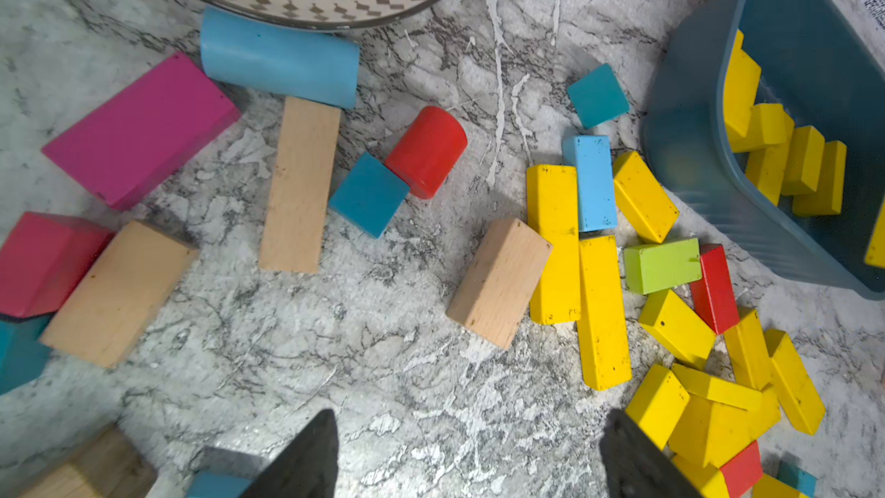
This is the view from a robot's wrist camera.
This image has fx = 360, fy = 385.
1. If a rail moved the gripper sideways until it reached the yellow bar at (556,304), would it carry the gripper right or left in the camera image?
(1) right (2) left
1
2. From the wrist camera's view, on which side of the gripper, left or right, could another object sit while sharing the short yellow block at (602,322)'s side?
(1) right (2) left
1
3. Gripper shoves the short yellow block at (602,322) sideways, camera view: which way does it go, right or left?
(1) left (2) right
2
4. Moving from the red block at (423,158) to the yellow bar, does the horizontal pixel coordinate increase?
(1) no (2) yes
2
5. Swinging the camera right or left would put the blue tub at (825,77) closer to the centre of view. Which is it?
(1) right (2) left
1
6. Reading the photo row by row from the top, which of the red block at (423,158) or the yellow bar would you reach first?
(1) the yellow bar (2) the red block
2
